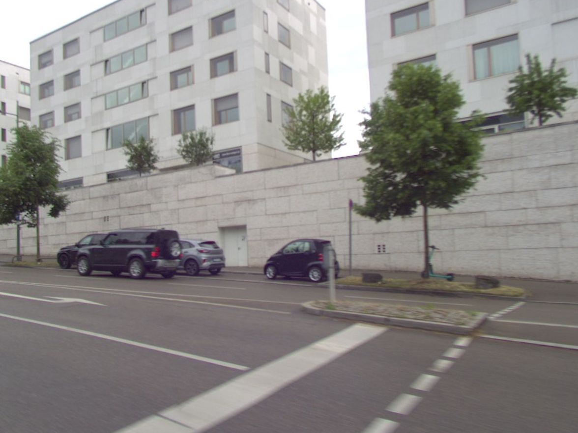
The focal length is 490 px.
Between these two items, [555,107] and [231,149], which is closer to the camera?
[555,107]

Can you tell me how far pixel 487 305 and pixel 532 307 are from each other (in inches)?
40.0

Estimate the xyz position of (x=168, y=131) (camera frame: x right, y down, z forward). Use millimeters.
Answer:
(-9255, -6355, 36890)

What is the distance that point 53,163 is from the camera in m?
27.4

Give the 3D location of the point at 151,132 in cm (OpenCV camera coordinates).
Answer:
(-1087, -645, 3780)

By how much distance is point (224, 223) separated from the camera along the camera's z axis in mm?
27939

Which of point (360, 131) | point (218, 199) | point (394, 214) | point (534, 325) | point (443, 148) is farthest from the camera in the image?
point (218, 199)

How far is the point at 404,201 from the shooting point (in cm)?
1632

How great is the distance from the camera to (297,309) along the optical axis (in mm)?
9843

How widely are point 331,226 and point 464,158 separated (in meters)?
9.11

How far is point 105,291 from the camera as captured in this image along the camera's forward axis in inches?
543

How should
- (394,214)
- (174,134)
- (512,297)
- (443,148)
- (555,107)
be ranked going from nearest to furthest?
(512,297)
(443,148)
(394,214)
(555,107)
(174,134)

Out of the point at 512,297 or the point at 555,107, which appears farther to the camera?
the point at 555,107

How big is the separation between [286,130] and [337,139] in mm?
6655

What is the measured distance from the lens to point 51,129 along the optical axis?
145ft

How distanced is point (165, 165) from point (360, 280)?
70.4ft

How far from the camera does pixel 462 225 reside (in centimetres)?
2207

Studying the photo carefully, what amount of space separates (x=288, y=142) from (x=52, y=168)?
14.0m

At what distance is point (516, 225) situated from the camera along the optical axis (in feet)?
69.4

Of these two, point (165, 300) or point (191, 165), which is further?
point (191, 165)

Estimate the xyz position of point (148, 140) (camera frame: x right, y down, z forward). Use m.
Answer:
(-11.10, -5.89, 37.81)

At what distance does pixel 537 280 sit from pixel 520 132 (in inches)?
228

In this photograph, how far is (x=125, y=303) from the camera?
34.1 feet
